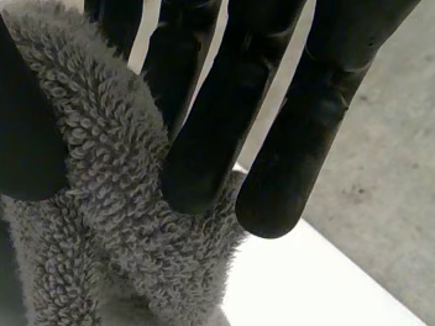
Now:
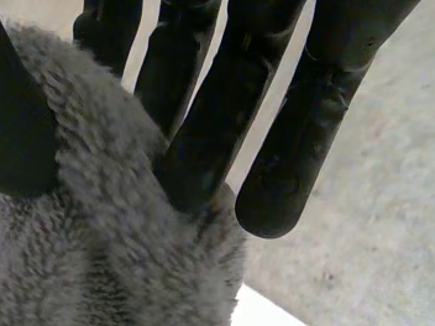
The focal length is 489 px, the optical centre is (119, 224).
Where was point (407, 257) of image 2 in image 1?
out of view
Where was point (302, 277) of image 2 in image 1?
[329, 188]
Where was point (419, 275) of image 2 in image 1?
out of view
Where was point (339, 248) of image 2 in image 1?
[376, 161]
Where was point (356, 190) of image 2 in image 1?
[409, 100]
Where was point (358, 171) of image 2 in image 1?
[417, 77]
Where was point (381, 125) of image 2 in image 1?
out of view
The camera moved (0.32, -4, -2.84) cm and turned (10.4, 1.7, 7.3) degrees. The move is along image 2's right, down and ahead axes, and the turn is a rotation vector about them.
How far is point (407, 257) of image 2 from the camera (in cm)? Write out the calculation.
Match in image 1: out of view, so can't triangulate
Depth by eye ≈ 62.3 cm
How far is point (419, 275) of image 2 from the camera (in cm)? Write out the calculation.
Match in image 1: out of view, so can't triangulate
Depth by eye ≈ 61.8 cm
